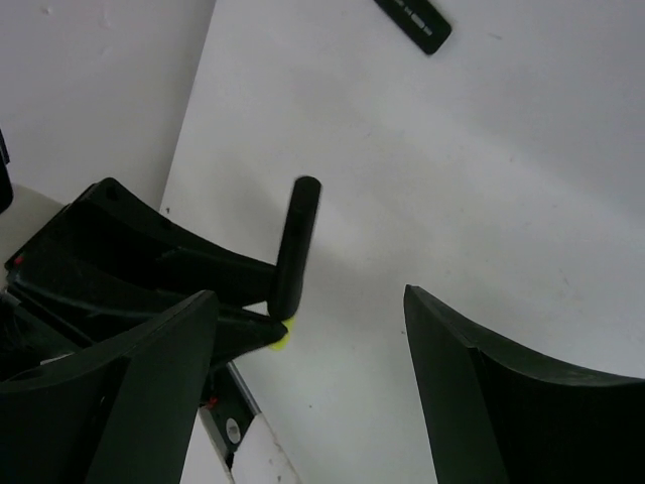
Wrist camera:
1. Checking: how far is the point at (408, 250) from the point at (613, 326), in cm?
Just about 14 cm.
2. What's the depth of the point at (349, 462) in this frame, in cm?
35 cm, roughly.
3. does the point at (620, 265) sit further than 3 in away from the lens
yes
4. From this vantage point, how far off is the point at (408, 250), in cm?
Depth: 30 cm.
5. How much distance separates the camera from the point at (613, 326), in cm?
That's 21 cm.
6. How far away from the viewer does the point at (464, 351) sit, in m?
About 0.09 m.
